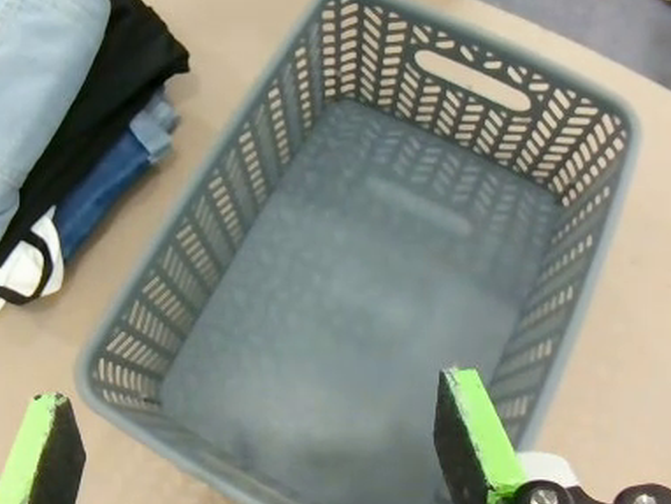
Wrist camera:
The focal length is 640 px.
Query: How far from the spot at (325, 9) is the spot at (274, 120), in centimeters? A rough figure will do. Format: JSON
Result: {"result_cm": 8}
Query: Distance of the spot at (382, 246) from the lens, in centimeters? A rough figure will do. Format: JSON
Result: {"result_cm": 46}
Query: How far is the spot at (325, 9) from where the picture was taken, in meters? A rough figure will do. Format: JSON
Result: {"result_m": 0.39}
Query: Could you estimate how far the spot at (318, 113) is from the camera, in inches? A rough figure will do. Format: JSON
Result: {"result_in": 19}
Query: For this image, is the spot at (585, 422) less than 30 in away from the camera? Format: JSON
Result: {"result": true}
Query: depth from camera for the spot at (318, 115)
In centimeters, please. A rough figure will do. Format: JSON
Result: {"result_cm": 49}
